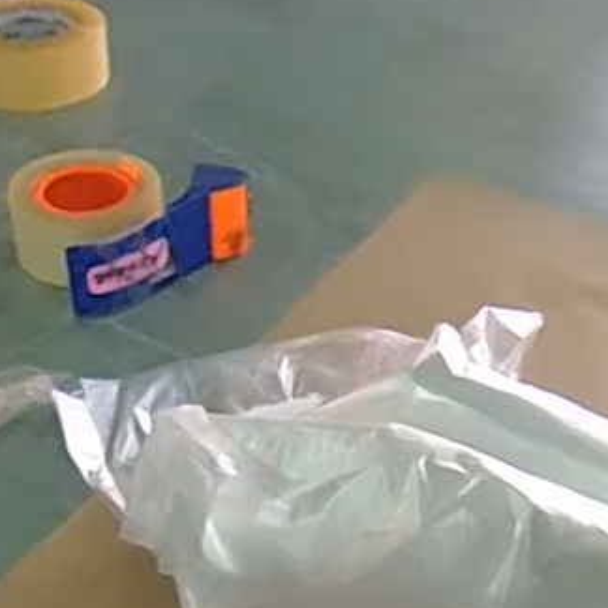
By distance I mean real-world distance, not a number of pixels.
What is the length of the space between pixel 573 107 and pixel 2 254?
60.5 cm

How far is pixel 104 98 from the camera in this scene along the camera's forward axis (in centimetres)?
103.8

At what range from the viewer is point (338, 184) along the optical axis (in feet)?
3.10

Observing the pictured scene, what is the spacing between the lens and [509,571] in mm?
445

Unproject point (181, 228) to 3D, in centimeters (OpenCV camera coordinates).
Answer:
(-8.6, -5.2, 76.7)

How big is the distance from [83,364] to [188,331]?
82 millimetres

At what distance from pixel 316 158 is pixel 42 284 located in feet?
1.04

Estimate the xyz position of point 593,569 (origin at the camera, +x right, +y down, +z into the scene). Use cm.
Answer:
(11.9, 10.9, 43.8)

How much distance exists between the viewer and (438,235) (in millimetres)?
834

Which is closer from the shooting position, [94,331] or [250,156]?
[94,331]

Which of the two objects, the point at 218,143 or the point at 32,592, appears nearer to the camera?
the point at 32,592

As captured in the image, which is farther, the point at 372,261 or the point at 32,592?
the point at 372,261

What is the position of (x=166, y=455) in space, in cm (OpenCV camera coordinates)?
(-6.7, 7.3, 51.6)

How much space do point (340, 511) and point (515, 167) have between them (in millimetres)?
594

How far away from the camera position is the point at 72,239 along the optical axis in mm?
743

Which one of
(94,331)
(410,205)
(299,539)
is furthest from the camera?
(410,205)

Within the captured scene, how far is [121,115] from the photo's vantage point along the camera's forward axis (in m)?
1.01

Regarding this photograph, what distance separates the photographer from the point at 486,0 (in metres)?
1.33

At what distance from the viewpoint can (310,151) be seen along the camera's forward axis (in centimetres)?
98.6

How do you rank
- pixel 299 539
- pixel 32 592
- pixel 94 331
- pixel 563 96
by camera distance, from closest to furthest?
1. pixel 299 539
2. pixel 32 592
3. pixel 94 331
4. pixel 563 96

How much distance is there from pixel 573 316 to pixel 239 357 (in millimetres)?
236

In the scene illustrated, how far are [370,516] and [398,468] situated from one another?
25 mm

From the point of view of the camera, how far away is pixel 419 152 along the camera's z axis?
1008 mm
